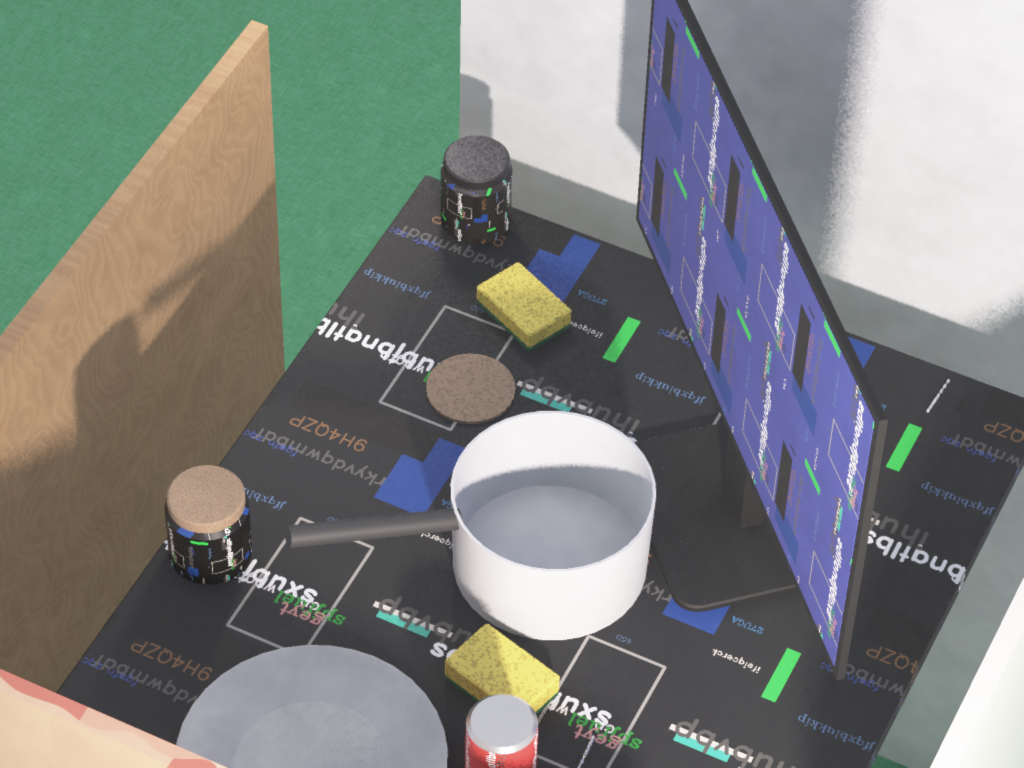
Estimate how far from the lens the jar near (208,525) is. Roughly is fine.
I'd say 3.2m.
What's the z-distance of the sponge near (523,306) from the camera? Roughly is fine.
Estimated at 3.5m.
how far apart the jar near (208,525) and the sponge near (523,306)
Roughly is fine.
Estimated: 0.5m.
